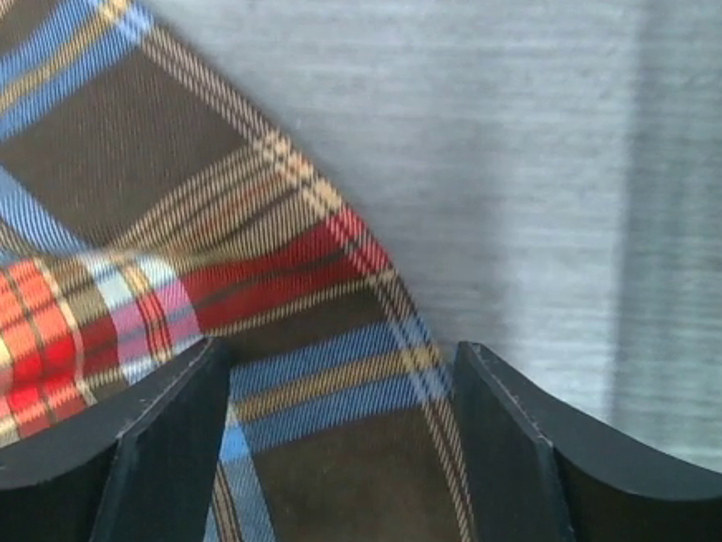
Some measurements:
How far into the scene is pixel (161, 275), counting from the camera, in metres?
0.160 metres.
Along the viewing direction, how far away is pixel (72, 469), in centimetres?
7.2 centimetres.
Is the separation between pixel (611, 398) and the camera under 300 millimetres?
Yes.
